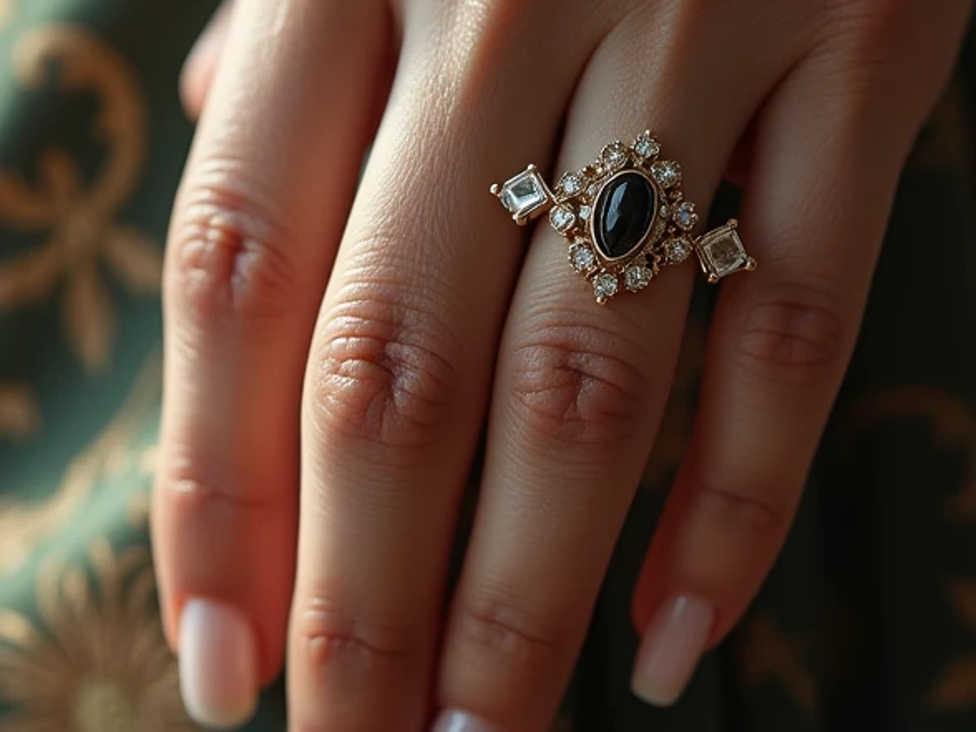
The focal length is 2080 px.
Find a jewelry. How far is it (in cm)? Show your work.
Pixel: (624, 218)
Edges: (492, 185), (757, 263)
Apparent size = √((757 − 492)² + (263 − 185)²) = 276 px
Real size ≈ 2.8 cm
Distance = focal length × real size / apparent size = 2080 × 2.8 / 276 = 21.1 cm
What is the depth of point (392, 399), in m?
0.208
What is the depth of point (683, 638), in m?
0.217
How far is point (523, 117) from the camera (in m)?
0.215
